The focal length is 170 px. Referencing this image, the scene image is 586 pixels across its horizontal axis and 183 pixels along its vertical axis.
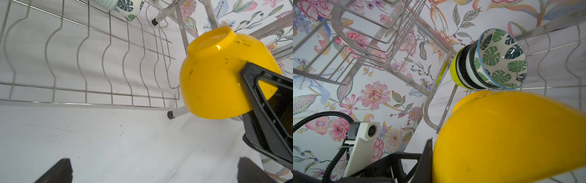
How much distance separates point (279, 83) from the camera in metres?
0.15

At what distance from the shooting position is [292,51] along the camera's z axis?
2.214 ft

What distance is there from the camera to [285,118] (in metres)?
0.16

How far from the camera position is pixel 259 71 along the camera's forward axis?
0.482 feet

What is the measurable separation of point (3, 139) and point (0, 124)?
0.01 meters

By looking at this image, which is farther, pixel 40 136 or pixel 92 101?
pixel 92 101

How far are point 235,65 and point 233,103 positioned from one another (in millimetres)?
33

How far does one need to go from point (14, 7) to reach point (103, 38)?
0.421 ft

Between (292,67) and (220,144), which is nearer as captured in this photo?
(220,144)

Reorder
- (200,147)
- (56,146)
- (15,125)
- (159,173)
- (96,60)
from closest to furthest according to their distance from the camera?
(15,125) < (56,146) < (96,60) < (159,173) < (200,147)

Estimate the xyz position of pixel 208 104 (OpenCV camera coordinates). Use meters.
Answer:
(0.062, 0.012, 0.172)

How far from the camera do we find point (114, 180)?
10.04 inches

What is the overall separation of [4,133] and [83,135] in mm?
83

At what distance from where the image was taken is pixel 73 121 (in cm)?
23.9

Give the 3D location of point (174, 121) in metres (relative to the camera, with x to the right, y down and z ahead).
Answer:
(0.061, 0.057, 0.377)

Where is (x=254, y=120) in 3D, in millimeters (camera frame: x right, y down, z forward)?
(105, 26, 166)

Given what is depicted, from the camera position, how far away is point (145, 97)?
340 mm

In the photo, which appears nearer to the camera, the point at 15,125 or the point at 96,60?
the point at 15,125

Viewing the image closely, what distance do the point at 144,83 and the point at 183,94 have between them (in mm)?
162

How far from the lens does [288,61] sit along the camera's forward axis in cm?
69.2

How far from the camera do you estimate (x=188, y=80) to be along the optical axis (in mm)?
183

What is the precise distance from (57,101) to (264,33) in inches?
12.10

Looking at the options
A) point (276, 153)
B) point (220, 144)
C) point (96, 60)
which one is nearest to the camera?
point (276, 153)
